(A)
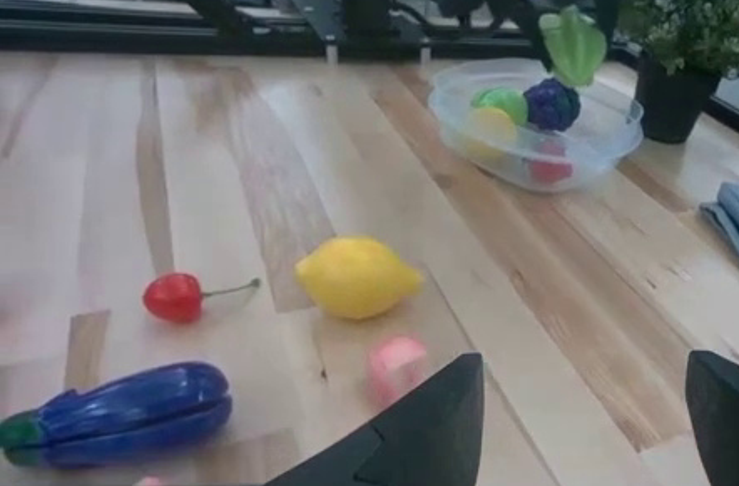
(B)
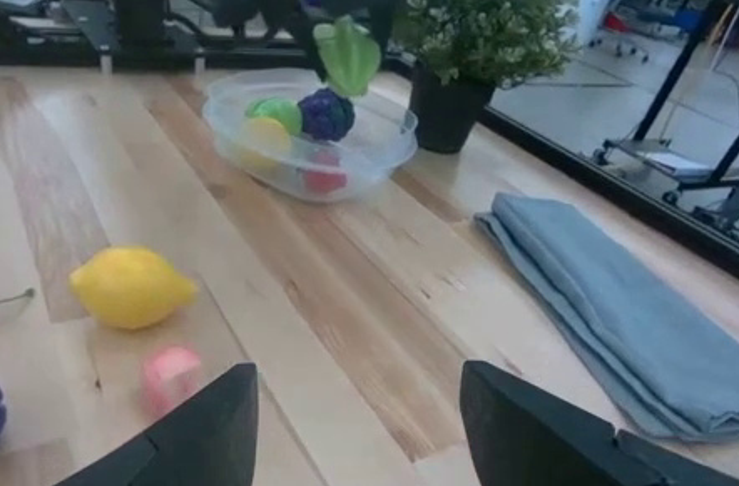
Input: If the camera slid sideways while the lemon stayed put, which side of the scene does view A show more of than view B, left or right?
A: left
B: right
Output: A
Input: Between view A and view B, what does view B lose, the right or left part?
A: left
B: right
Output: A
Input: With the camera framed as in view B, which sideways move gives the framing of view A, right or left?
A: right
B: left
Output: B
